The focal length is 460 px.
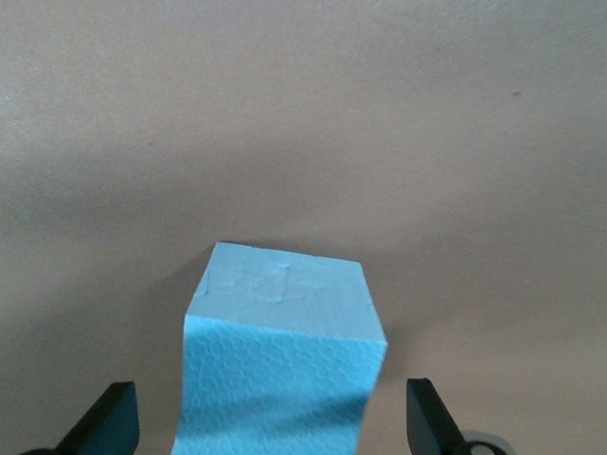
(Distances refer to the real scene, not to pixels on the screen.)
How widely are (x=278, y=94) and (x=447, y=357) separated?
0.437 ft

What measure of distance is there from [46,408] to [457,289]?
0.188 metres

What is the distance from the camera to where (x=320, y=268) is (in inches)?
6.68

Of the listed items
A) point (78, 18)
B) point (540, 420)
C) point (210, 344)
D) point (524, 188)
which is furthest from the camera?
point (540, 420)

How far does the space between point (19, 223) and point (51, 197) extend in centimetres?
1.8

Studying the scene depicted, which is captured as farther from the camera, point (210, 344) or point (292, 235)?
point (292, 235)

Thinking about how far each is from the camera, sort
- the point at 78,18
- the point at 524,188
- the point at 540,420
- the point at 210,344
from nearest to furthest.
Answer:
the point at 210,344 < the point at 78,18 < the point at 524,188 < the point at 540,420

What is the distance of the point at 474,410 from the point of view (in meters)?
0.211

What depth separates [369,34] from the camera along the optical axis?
0.160m

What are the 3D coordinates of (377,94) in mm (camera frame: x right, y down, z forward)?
(27, -49, 166)

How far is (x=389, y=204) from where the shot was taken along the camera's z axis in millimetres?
180

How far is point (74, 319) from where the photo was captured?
7.54 inches

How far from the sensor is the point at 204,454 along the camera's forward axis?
142 millimetres

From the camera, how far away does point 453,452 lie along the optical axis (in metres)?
0.107

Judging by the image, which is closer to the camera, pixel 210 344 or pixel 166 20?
pixel 210 344

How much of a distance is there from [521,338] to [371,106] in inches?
4.75

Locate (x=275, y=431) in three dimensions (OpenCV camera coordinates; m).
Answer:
(-0.008, 0.062, 0.140)

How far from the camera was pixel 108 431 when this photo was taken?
127 mm

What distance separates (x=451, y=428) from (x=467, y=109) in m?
0.110

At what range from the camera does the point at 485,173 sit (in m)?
0.177

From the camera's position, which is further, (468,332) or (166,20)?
(468,332)

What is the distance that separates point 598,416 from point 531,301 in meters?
0.073

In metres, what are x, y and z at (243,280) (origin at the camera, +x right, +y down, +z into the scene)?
(-0.020, 0.017, 0.152)
